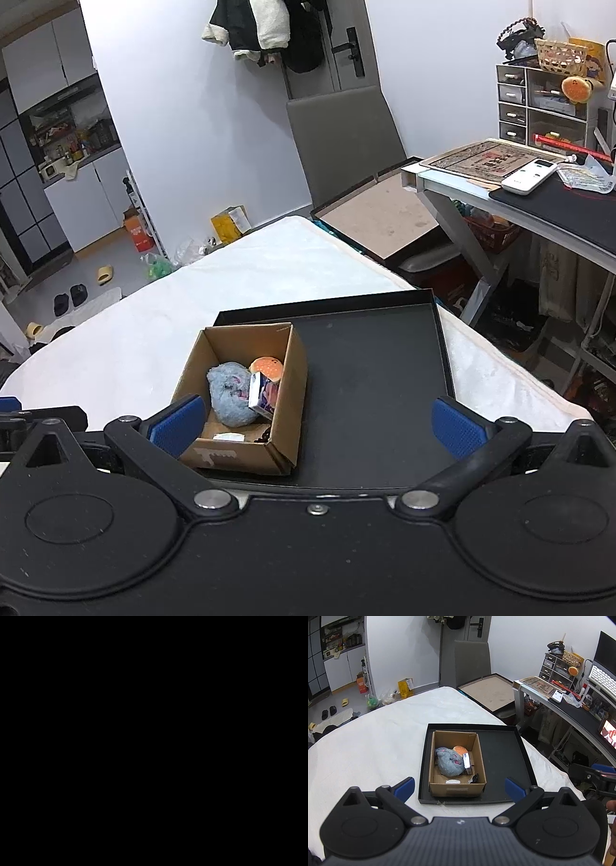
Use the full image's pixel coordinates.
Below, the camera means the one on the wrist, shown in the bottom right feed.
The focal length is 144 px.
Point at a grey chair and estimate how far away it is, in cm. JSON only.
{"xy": [472, 664], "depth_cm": 94.7}
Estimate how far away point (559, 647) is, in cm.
52.1
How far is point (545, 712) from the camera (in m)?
0.776
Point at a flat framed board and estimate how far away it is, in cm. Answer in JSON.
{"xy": [489, 693], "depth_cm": 88.3}
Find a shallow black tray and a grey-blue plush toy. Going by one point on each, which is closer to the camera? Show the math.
Shallow black tray: pixel (502, 758), depth ≈ 53.3 cm
Grey-blue plush toy: pixel (449, 763), depth ≈ 42.1 cm
Compare the depths: 42.1 < 53.3
Answer: grey-blue plush toy
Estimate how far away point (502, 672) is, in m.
1.021
